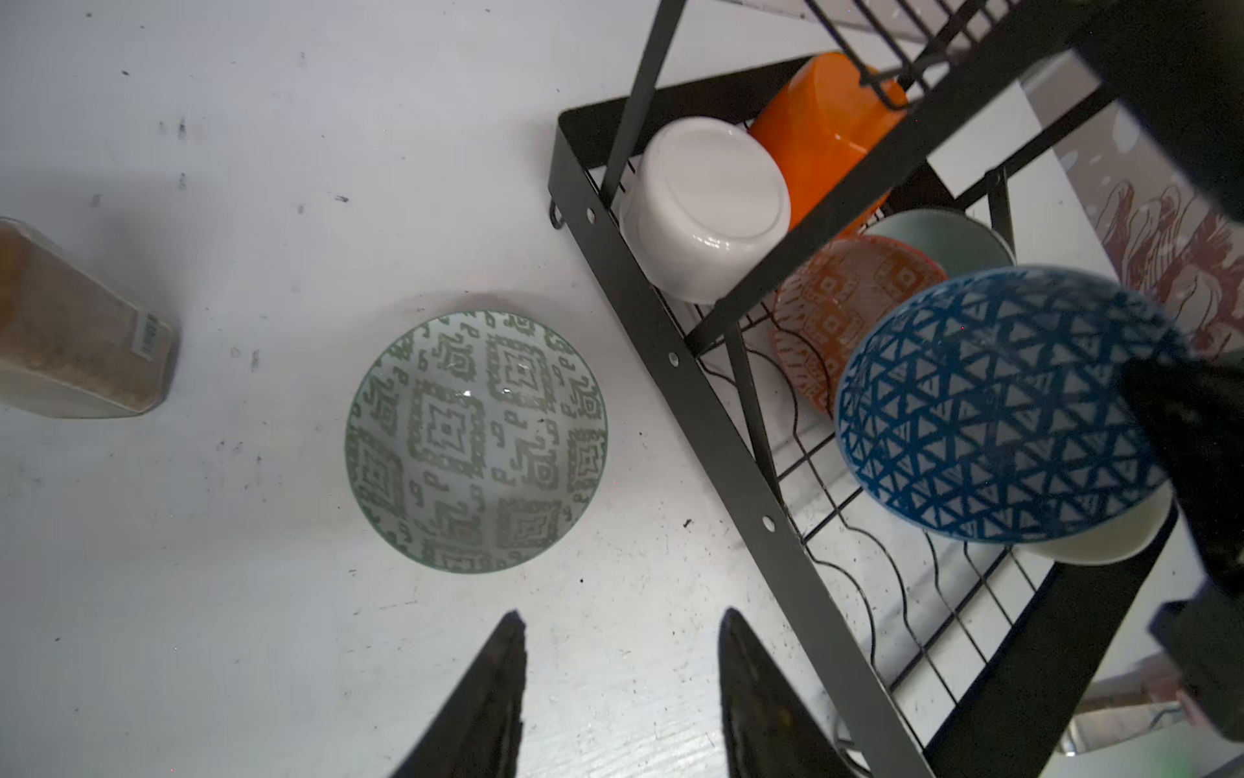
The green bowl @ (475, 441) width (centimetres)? In reality, the green bowl @ (475, 441) is 11.9 cm wide.
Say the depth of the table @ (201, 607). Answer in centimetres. In this image, the depth of the table @ (201, 607) is roughly 20.4 cm.
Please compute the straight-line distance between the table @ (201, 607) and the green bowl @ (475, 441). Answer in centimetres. Measured point to point, the table @ (201, 607) and the green bowl @ (475, 441) are 13.8 cm apart.
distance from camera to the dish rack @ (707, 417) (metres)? The depth of the dish rack @ (707, 417) is 0.257 m.
